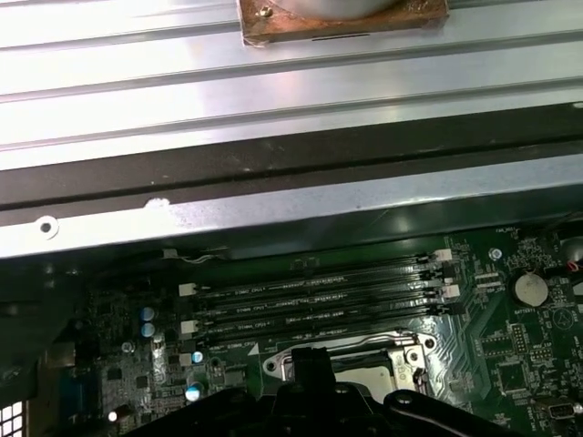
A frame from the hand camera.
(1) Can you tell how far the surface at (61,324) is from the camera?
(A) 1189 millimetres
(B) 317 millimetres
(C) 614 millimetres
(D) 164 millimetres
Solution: (D)
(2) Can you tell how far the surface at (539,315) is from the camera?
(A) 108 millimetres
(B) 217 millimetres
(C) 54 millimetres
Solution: (B)
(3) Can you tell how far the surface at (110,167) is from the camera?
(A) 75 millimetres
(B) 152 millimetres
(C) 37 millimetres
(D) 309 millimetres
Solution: (A)
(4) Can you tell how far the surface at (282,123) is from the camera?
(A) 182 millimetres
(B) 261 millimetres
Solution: (B)
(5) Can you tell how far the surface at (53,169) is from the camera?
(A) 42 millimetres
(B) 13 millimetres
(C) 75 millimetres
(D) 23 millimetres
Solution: (C)
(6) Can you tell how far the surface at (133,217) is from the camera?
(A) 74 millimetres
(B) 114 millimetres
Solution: (A)
